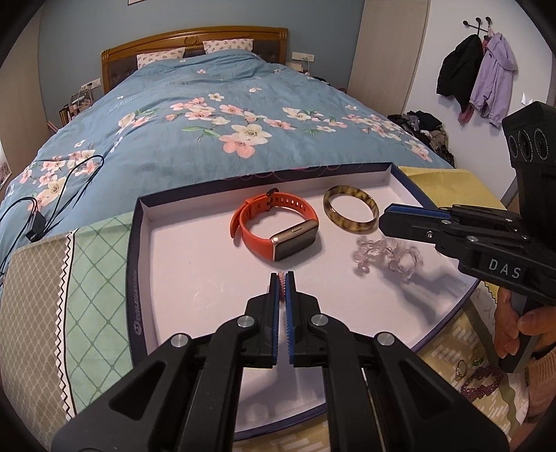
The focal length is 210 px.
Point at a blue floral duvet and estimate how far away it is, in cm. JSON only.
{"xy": [226, 113], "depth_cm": 53.6}
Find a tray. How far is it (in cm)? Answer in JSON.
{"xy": [191, 278], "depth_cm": 14.9}
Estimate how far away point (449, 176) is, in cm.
32.2
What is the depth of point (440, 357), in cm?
11.6
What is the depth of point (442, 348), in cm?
12.1
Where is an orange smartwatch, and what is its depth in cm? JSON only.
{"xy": [294, 239], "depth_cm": 16.0}
